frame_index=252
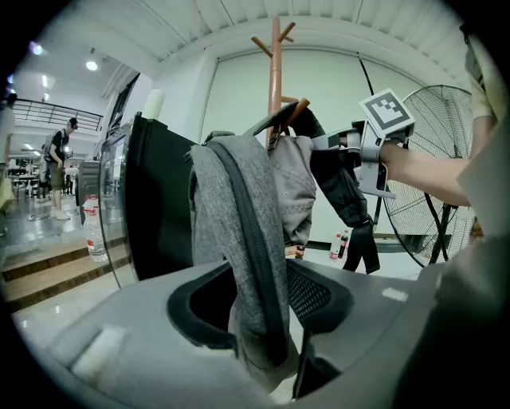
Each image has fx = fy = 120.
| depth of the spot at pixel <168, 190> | 0.313 m |
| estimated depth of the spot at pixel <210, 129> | 1.068 m |
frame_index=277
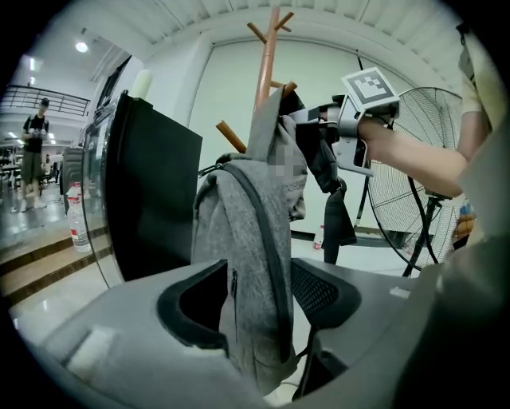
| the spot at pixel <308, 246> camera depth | 0.917 m |
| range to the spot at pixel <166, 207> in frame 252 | 0.311 m |
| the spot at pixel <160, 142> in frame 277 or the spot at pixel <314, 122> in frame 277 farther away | the spot at pixel <160, 142> in frame 277 |
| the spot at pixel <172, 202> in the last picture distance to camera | 0.381 m |
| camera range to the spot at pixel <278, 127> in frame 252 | 0.226 m |
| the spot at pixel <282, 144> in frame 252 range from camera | 0.200 m |
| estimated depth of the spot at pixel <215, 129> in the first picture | 1.055 m |
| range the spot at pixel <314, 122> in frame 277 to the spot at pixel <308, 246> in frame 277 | 0.962 m |
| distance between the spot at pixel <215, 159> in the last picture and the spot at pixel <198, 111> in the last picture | 0.557 m |
